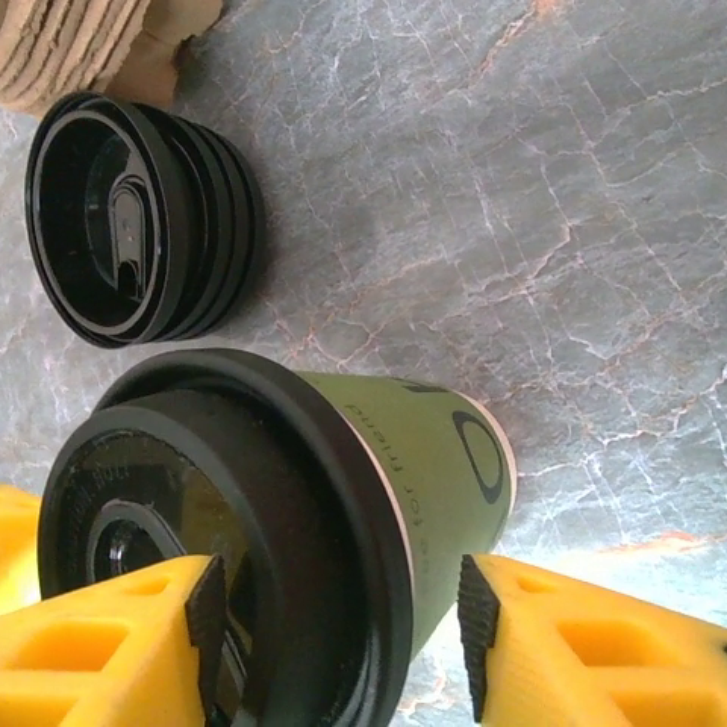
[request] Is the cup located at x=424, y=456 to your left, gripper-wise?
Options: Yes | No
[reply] No
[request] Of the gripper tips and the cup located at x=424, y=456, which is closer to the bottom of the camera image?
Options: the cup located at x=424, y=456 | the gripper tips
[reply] the gripper tips
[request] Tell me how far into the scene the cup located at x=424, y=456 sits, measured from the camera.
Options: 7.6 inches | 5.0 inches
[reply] 5.0 inches
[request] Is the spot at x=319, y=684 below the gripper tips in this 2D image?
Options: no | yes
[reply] yes
